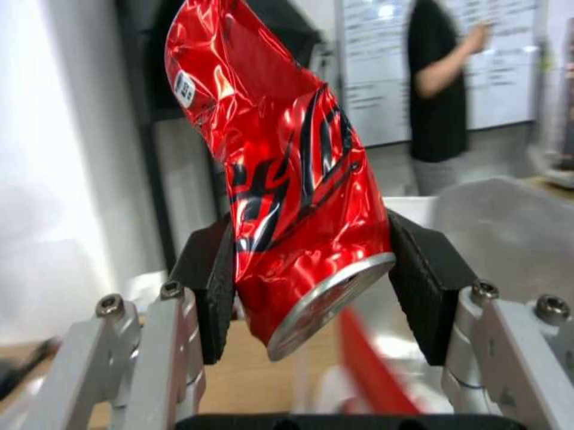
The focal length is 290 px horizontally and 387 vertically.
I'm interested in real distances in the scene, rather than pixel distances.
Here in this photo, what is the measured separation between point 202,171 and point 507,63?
2.418 meters

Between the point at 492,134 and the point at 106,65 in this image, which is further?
the point at 492,134

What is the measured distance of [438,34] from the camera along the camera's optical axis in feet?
4.254

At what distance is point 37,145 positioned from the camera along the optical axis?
0.664 metres

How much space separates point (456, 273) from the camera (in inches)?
3.51

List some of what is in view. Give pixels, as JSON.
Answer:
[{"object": "crushed red soda can", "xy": [287, 174]}]

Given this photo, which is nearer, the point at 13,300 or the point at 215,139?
the point at 215,139

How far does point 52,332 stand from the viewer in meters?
0.747

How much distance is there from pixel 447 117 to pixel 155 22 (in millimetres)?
1286

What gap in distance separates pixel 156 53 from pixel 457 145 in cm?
135.8

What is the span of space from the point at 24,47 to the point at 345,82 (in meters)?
2.009

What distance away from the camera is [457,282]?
0.086m

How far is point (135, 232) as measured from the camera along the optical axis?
83.1 centimetres

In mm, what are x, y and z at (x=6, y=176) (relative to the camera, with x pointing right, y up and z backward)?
(-672, 71, -684)

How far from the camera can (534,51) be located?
7.239 ft

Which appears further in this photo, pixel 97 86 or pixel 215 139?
pixel 97 86

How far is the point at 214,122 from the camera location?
0.120 meters

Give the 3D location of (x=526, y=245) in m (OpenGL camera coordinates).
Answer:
(0.242, -0.022, -0.290)
